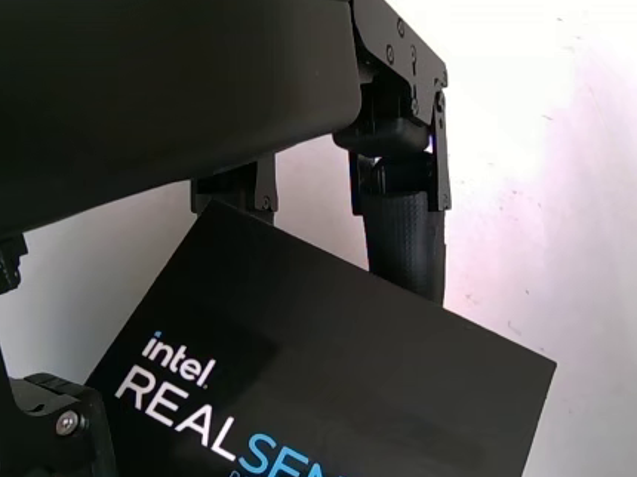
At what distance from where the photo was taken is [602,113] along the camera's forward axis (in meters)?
0.300

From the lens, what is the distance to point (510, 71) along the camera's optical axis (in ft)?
0.977

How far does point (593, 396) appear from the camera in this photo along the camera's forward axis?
9.75 inches

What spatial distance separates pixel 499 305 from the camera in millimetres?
254

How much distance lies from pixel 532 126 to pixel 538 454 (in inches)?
6.05

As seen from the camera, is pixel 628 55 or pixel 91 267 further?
pixel 628 55

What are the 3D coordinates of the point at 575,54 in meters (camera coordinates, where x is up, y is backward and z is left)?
(0.098, -0.309, -0.136)

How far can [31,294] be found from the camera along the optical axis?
0.673 ft

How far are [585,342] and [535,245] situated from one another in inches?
1.89

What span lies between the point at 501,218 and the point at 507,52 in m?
0.093

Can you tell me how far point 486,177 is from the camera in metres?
0.275

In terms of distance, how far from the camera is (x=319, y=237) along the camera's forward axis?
0.248 metres

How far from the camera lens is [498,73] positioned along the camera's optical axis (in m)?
0.296

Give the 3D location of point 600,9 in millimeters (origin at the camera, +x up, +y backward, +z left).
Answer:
(126, -323, -156)

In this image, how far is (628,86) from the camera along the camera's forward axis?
30.9cm

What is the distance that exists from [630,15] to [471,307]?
201 millimetres

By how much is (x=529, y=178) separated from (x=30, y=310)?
8.80 inches

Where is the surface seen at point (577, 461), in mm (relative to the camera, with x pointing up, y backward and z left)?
(-91, -236, -105)

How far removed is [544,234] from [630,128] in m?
0.084
